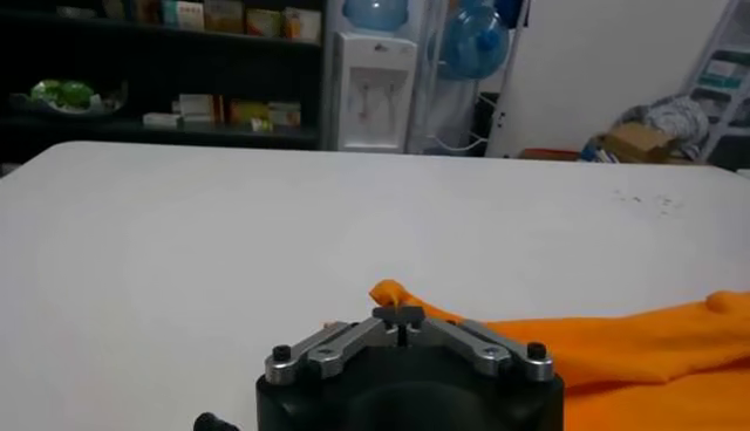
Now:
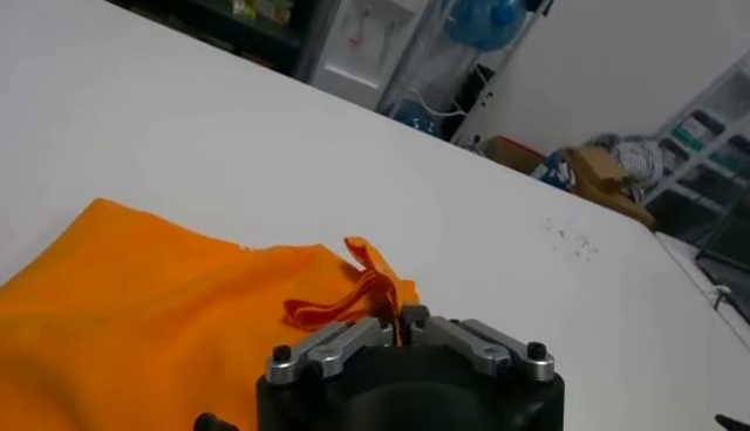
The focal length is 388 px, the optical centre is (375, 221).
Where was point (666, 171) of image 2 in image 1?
[712, 119]
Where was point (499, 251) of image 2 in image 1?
[584, 232]
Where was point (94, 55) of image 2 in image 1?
[173, 185]
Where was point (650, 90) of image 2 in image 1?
[657, 52]
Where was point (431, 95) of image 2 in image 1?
[448, 135]
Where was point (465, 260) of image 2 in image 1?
[556, 249]
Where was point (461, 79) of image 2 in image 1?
[469, 111]
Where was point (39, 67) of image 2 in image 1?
[139, 206]
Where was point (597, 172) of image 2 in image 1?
[638, 146]
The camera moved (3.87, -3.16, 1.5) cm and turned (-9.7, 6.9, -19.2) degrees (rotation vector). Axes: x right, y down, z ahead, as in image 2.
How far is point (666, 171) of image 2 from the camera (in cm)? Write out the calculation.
In image 1: (712, 119)
Lens distortion: small
With the camera's turn undone = (712, 119) rotated by (9.7, -6.9, 19.2) degrees = (671, 165)
Shift in y = 165 − 171 = -6 px, too small to triangulate
Depth by eye ≈ 221.4 cm
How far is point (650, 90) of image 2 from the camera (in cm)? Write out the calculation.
In image 1: (657, 52)
Lens distortion: small
With the camera's turn undone = (657, 52) rotated by (9.7, -6.9, 19.2) degrees = (656, 84)
Shift in x = 656 − 650 = 6 px, too small to triangulate
Depth by eye ≈ 208.9 cm
